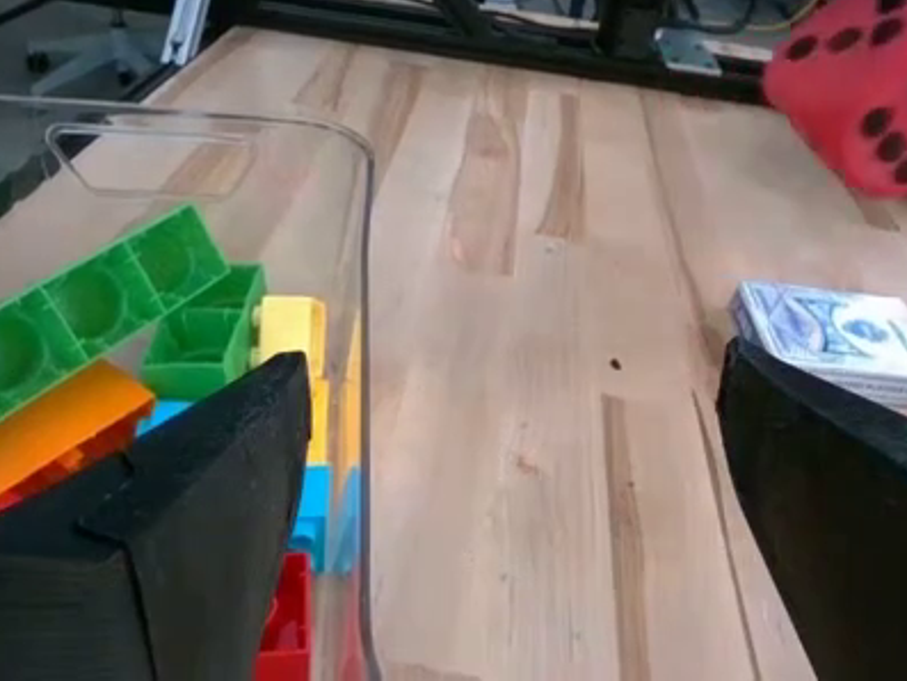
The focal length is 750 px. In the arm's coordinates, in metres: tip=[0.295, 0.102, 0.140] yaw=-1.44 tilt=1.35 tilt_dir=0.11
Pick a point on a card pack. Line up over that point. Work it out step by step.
Card pack: at (846, 343)
Spot straight below the gripper: below the picture
Gap right in the picture ≈ 0.189 m
Gap up in the picture ≈ 0.199 m
Picture right, in the arm's axes = (cos(yaw), sin(yaw)) = (cos(-1.44), sin(-1.44)) = (0.130, -0.991)
Picture up, in the arm's axes = (-sin(yaw), cos(yaw)) = (0.991, 0.130)
Move = gap right × picture right + gap up × picture up = 0.189 × (0.130, -0.991) + 0.199 × (0.991, 0.130) = (0.222, -0.161) m
Goal = tip + move = (0.295, 0.102) + (0.222, -0.161) = (0.517, -0.059) m
Distance to move = √(0.222² + (-0.161)²) = 0.274 m
Already lined up (within 0.02 m)? 0.274 ≥ 0.02, so no
